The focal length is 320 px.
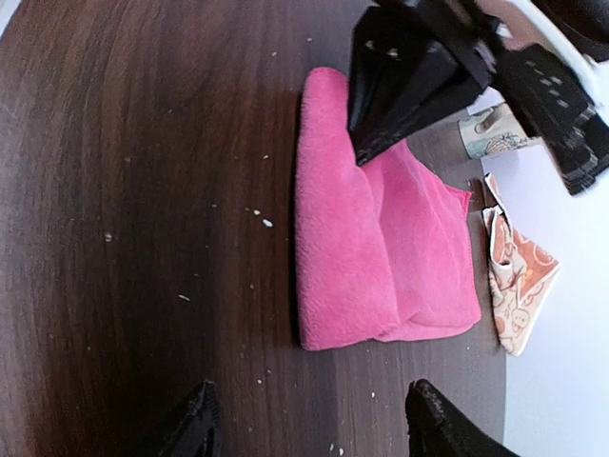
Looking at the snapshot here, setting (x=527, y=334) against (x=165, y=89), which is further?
(x=527, y=334)

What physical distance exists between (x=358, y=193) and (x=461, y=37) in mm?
86

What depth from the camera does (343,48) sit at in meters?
0.235

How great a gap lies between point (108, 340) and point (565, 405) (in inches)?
27.98

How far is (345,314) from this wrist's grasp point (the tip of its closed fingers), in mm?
37

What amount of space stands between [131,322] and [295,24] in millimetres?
202

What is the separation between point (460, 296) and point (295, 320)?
0.191m

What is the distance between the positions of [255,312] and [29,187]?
0.315 ft

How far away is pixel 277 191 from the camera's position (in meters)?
0.150

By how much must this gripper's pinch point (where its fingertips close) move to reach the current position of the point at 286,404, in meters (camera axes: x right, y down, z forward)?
(-0.011, 0.024, 0.036)

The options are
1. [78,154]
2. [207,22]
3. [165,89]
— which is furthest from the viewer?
[207,22]

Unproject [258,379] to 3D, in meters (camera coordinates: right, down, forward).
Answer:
(-0.021, 0.062, 0.121)

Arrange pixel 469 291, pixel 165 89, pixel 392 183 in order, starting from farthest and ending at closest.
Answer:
pixel 469 291, pixel 392 183, pixel 165 89

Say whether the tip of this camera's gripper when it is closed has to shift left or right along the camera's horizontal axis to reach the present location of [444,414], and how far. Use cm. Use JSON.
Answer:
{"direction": "right", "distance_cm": 3.2}

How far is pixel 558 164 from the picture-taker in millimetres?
77

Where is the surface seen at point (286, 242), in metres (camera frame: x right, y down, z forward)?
(-0.010, 0.007, 0.148)

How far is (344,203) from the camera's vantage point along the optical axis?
139 millimetres

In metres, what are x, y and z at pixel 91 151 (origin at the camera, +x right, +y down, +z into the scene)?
(-0.072, -0.025, 0.089)

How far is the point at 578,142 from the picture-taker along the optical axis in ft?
0.222

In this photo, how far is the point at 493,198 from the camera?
1.631ft

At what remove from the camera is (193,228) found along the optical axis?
11.4cm

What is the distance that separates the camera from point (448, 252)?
0.256 meters

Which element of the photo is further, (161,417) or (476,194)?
(476,194)

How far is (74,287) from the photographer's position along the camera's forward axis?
0.257 ft

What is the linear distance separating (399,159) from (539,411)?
611 millimetres

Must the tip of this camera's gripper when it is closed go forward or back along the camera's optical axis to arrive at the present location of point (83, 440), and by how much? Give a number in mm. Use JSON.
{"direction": "back", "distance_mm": 26}
